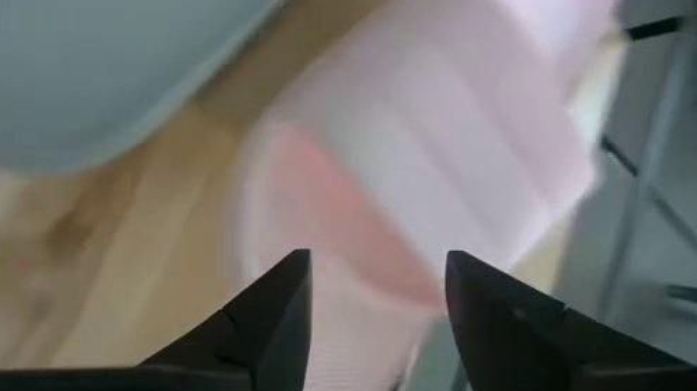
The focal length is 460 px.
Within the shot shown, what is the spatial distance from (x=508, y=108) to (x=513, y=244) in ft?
0.14

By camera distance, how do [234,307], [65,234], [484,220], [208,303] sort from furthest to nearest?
[208,303] > [65,234] > [484,220] > [234,307]

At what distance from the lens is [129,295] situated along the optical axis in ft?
0.89

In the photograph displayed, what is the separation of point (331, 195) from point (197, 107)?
0.19m

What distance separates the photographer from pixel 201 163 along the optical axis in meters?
0.29

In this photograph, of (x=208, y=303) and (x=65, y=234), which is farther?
(x=208, y=303)

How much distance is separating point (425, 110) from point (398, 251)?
44mm

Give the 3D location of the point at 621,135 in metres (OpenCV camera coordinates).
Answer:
(1.316, -0.291, 2.184)

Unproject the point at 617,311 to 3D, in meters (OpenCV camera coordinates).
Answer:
(1.265, 0.546, 2.137)

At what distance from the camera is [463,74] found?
140mm

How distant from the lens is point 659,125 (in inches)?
93.34

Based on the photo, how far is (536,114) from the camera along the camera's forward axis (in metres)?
0.15

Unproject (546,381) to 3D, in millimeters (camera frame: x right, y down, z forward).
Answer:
(28, 27, 65)

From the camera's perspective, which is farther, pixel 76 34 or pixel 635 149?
pixel 635 149

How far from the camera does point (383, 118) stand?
0.13 m

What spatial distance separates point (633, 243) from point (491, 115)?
2468 millimetres

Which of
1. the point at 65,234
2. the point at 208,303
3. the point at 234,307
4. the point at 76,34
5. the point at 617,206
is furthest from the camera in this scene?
the point at 617,206

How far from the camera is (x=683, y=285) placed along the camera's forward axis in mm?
2470

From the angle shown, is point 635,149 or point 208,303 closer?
point 208,303

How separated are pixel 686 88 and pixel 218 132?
9.921 ft

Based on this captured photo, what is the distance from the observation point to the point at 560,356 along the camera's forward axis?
0.202 feet

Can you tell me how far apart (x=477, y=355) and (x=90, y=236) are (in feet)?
0.79

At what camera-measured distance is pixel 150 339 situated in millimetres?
276
